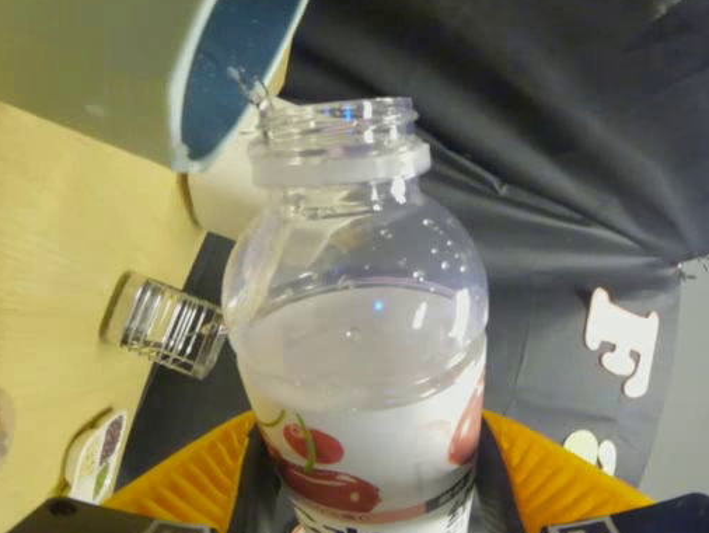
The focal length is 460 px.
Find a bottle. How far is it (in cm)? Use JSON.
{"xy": [356, 299], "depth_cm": 9.1}
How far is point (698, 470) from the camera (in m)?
1.329
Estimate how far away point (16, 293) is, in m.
0.251
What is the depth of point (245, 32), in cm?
15.0
